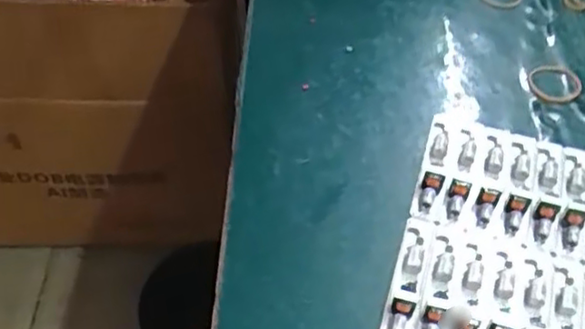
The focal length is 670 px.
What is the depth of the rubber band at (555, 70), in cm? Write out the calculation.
Edge pixels: (527, 84), (582, 84)
True size: about 3.3 cm
Size in the image = 582 - 527 = 55 px
Depth = focal length * true size / size in the image = 670 * 3.3 / 55 = 40.2 cm
